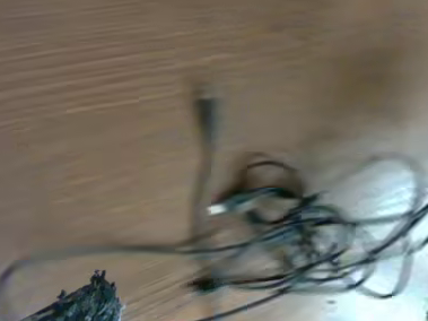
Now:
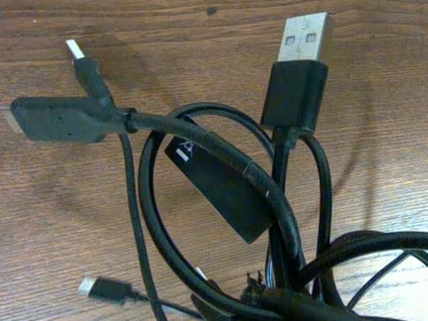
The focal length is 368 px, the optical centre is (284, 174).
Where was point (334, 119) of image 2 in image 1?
[379, 98]
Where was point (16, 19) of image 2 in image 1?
[199, 59]
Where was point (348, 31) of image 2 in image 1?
[381, 42]
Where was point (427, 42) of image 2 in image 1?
[424, 44]
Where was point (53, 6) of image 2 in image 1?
[219, 48]
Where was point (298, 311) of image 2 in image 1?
on the gripper
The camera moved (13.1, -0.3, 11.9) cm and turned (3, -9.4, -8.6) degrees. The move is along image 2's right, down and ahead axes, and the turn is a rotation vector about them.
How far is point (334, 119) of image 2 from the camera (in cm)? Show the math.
In image 1: (379, 98)
Lens distortion: small
With the camera's turn undone = (379, 98) rotated by (-3, 9.4, 8.6) degrees = (455, 134)
Disparity in x = 455 - 334 = 121 px
Pixels from centre = 455 - 284 = 171 px
Depth = (focal length · move right - pixels from centre · move ahead) / disparity = (368 · 13.1 - 171 · 11.9) / 121 = (4820.8 - 2034.9) / 121 = 2785.9 / 121 = 23.0 cm
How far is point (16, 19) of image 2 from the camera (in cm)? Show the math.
In image 1: (199, 59)
Lens distortion: small
With the camera's turn undone = (199, 59) rotated by (-3, 9.4, 8.6) degrees = (277, 75)
Disparity in x = 277 - 16 = 261 px
Pixels from centre = 277 - 284 = -7 px
Depth = (focal length · move right - pixels from centre · move ahead) / disparity = (368 · 13.1 - (-7) · 11.9) / 261 = (4820.8 - (-83.3)) / 261 = 4904.1 / 261 = 18.8 cm
